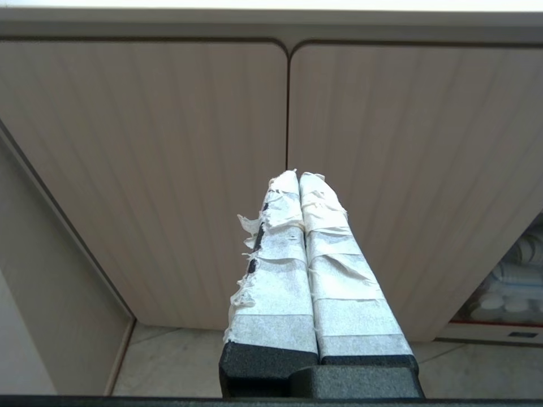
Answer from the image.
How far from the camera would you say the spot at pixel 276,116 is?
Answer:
The camera is 498 mm from the spot at pixel 276,116.
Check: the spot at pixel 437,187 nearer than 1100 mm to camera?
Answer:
Yes.
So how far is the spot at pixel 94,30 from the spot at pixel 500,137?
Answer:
They're about 528 mm apart.
